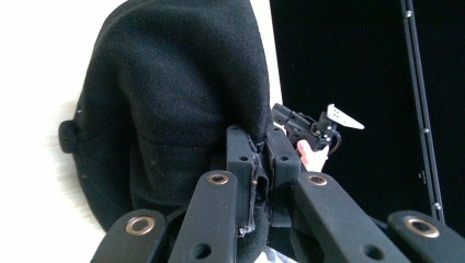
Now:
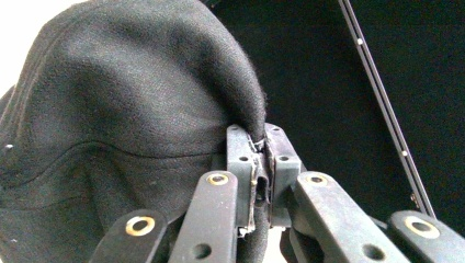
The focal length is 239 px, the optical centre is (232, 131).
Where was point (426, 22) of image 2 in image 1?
out of view
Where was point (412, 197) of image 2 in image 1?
[421, 174]
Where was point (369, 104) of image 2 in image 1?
[401, 80]
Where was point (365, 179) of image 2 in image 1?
[379, 151]
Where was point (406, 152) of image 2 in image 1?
[427, 130]
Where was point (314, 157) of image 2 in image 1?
hidden
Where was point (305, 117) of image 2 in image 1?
[332, 85]
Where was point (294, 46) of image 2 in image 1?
[337, 11]
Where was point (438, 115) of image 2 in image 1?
out of view
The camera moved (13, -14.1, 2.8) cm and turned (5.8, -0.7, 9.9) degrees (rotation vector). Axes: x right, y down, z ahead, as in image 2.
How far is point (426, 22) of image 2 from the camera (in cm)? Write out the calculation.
In image 1: out of view, so can't triangulate
Estimated depth ~ 95.4 cm
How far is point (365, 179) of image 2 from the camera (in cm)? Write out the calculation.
In image 1: (379, 151)
Lens distortion: small
Corrected for the turn = (379, 151) rotated by (-5.8, 0.7, -9.9) degrees = (388, 149)
Disparity in y = 149 - 179 = -30 px
Pixels from centre = 149 - 131 = 18 px
Depth = (focal length * move down - pixels from centre * move ahead) / disparity = (239 * (-14.1) - 18 * 2.8) / (-30) = (-3369.9 - 50.4) / (-30) = -3420.3 / (-30) = 114.0 cm
